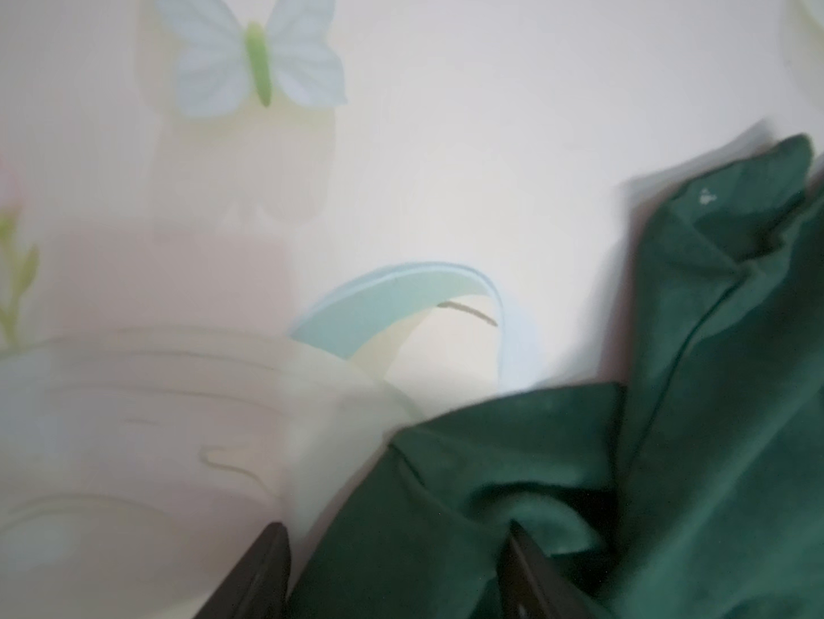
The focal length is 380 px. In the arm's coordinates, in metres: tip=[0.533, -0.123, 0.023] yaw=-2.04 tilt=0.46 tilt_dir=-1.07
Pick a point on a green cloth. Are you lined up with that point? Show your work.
Green cloth: at (750, 411)
Spot straight below the gripper: (387, 519)
Offset right in the picture ≈ 0.091 m
Offset up in the picture ≈ 0.029 m
Picture right, in the arm's axes = (cos(yaw), sin(yaw)) = (cos(-2.04), sin(-2.04)) = (-0.452, -0.892)
Picture up, in the arm's axes = (-sin(yaw), cos(yaw)) = (0.892, -0.452)
Move = offset right * picture right + offset up * picture up = 0.091 * (-0.452, -0.892) + 0.029 * (0.892, -0.452) = (-0.015, -0.094) m
Target = tip + move = (0.533, -0.123) + (-0.015, -0.094) = (0.518, -0.217) m
Distance to move = sqrt((-0.015)^2 + (-0.094)^2) = 0.095 m
Lined up (within 0.02 m)? 0.095 >= 0.02, so no
